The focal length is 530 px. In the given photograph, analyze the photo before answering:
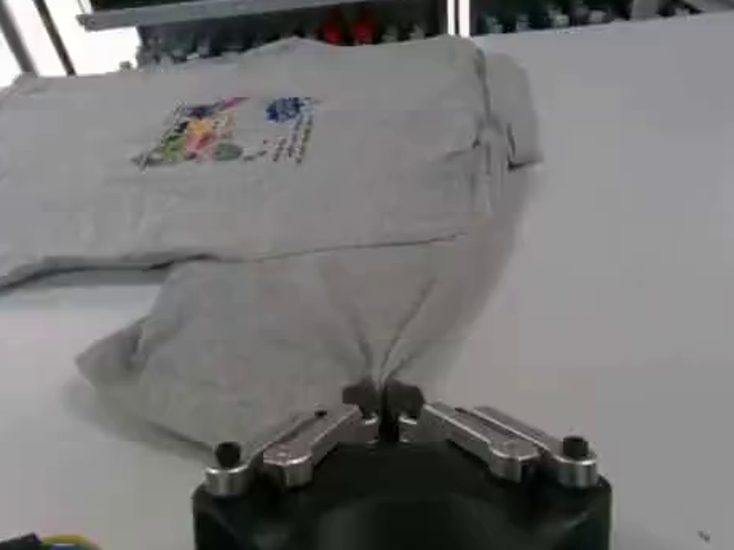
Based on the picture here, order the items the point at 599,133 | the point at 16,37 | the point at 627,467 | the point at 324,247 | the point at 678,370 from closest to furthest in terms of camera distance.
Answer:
1. the point at 627,467
2. the point at 678,370
3. the point at 324,247
4. the point at 599,133
5. the point at 16,37

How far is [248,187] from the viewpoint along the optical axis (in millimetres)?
379

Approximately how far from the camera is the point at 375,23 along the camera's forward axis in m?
1.325

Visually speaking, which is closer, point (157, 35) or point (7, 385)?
point (7, 385)

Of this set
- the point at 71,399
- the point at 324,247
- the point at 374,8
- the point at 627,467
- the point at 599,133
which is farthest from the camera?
the point at 374,8

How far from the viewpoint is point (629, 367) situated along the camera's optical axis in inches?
8.99

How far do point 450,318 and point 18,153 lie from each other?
0.436 m

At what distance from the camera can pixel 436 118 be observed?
0.421 metres

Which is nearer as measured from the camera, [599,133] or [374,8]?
[599,133]

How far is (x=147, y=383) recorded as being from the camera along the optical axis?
247 mm

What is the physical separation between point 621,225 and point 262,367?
21.4 cm

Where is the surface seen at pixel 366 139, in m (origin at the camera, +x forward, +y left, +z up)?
(0.410, 0.000, 0.104)

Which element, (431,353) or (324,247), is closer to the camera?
(431,353)

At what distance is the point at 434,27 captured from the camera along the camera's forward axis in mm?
1351

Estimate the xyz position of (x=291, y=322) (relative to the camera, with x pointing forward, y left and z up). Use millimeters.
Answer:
(265, 38, -24)

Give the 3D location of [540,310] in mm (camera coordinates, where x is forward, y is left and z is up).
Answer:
(260, -86, -17)

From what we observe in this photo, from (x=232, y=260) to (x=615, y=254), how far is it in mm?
215

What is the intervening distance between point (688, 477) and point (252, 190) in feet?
0.990

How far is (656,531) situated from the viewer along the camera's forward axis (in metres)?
0.176

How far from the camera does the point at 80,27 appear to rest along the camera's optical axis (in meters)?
1.355

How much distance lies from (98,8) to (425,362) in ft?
4.740

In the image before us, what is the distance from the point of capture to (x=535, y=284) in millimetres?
273

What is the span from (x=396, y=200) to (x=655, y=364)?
180 mm
